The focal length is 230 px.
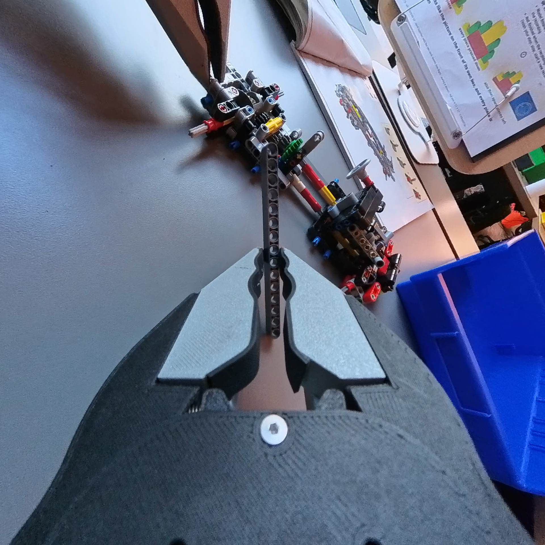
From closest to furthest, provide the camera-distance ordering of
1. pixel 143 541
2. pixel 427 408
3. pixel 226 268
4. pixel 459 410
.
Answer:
pixel 143 541 → pixel 427 408 → pixel 226 268 → pixel 459 410

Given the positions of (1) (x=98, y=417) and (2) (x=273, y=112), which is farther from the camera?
(2) (x=273, y=112)

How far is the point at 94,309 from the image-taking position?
11.0 cm

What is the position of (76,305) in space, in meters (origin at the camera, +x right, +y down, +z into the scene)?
(-0.091, 0.015, 0.106)

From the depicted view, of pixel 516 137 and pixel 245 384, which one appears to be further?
pixel 516 137

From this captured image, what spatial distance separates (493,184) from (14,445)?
1864 millimetres

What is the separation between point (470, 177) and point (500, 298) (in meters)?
1.55

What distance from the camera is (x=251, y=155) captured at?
189 mm

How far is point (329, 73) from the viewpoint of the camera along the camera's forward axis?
31.9cm

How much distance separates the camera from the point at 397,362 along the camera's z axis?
0.07 meters

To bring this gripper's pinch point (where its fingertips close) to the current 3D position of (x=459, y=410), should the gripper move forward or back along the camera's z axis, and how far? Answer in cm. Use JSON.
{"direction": "forward", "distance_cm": 7.3}

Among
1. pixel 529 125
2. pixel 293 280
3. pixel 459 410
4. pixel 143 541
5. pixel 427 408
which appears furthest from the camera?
pixel 529 125

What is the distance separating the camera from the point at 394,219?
0.31 meters

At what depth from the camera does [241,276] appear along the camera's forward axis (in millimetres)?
106

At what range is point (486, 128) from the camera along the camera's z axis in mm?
351

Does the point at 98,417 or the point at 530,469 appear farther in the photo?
the point at 530,469

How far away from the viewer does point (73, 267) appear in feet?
0.36

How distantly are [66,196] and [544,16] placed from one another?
593 millimetres

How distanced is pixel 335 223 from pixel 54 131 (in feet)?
0.61

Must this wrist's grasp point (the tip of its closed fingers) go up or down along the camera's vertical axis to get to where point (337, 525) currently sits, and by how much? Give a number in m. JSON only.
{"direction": "down", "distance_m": 0.056}

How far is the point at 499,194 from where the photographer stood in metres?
1.28

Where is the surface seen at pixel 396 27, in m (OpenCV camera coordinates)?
(0.188, -0.371, 0.346)

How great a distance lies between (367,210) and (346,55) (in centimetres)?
30.4

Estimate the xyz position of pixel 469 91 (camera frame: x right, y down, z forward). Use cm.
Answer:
(29.9, -27.4, 34.6)

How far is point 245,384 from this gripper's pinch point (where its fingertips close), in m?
0.09

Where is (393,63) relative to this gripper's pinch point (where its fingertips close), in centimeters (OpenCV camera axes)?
(42.0, -70.8, 63.7)

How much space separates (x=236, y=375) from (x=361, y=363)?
0.04 m
